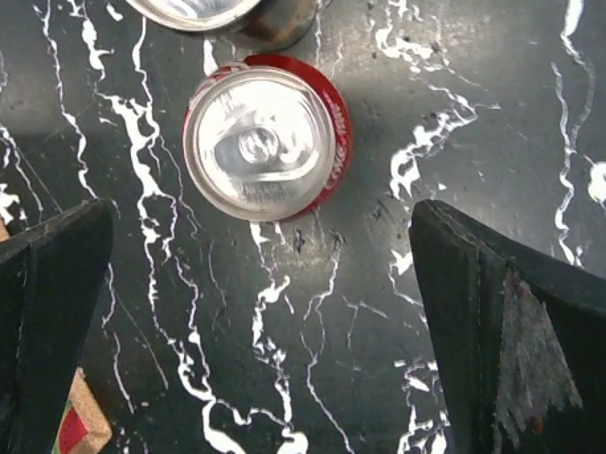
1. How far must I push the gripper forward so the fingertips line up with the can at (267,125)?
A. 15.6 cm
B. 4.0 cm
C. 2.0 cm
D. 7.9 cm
B
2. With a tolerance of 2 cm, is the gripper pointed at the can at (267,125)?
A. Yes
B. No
A
